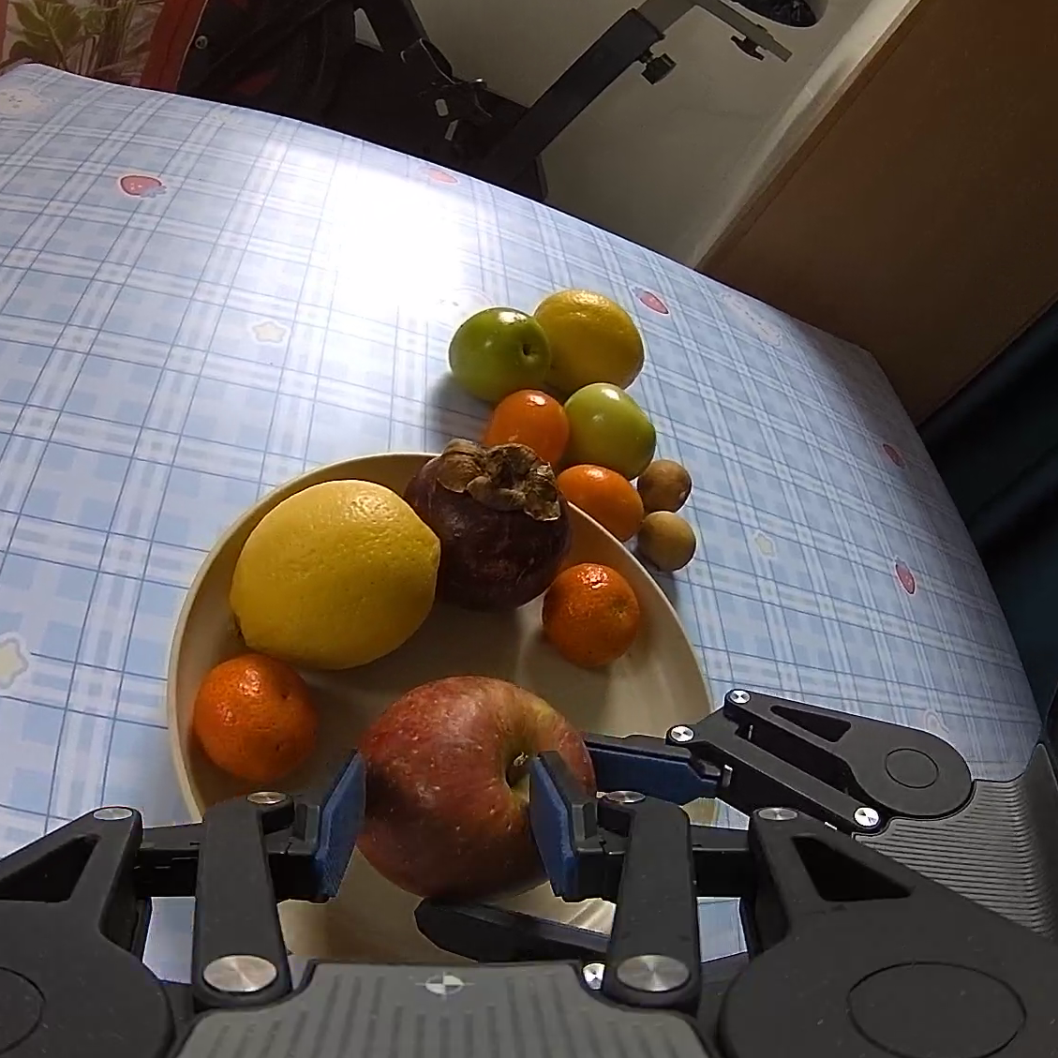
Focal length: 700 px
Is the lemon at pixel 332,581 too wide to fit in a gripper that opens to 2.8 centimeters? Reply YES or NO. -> YES
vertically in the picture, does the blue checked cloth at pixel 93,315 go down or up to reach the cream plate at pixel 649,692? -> down
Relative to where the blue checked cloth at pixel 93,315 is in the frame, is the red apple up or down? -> down
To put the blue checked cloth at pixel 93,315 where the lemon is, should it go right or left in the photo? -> right
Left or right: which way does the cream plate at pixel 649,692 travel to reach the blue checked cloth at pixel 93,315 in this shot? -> left
